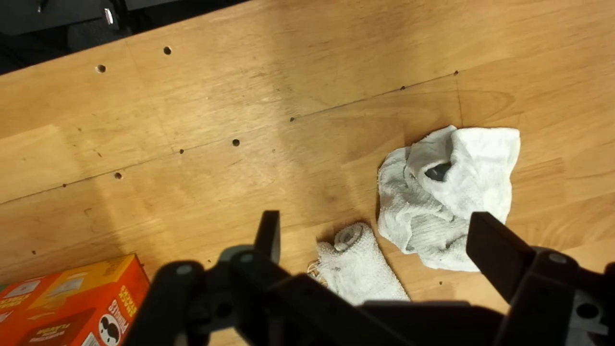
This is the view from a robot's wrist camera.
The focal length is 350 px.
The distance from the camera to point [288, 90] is 17 inches.
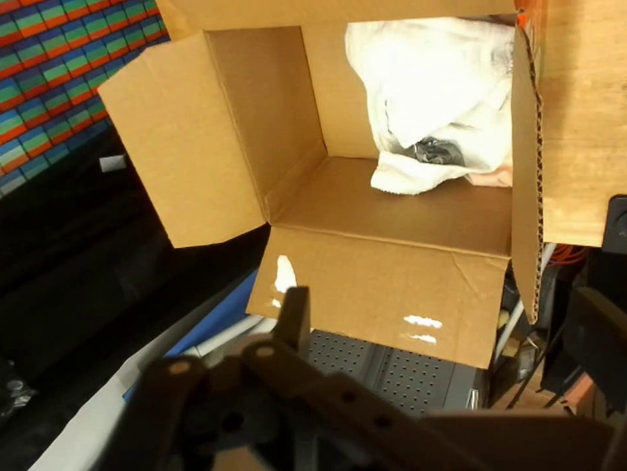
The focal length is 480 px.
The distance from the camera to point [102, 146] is 35 inches.
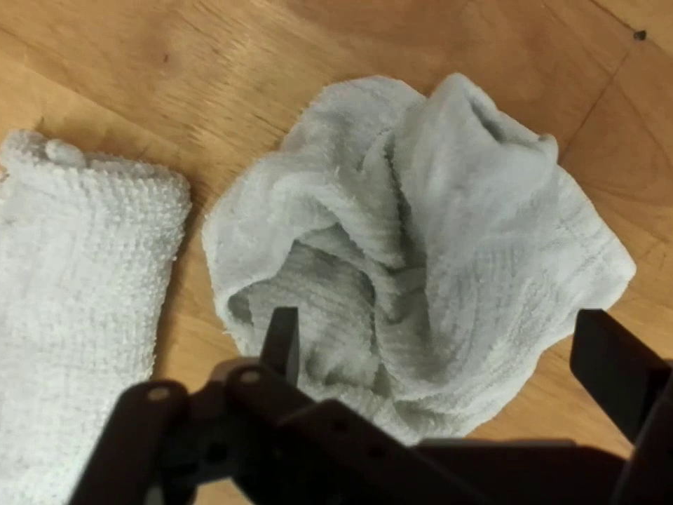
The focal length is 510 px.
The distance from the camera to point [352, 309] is 8 inches.
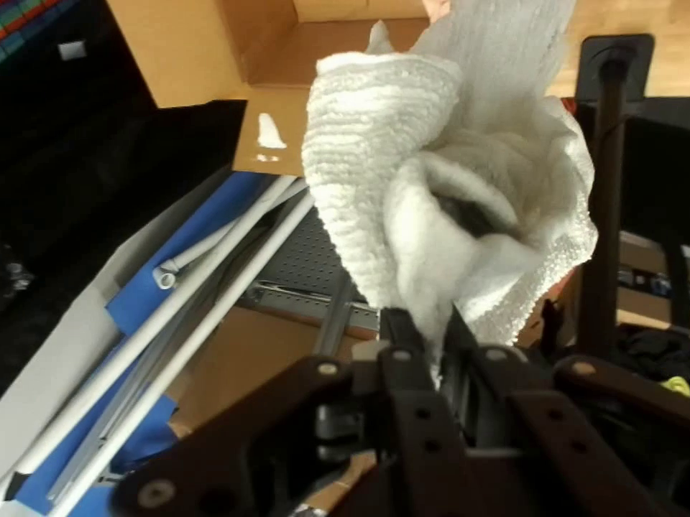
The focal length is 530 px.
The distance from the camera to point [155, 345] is 54 inches.
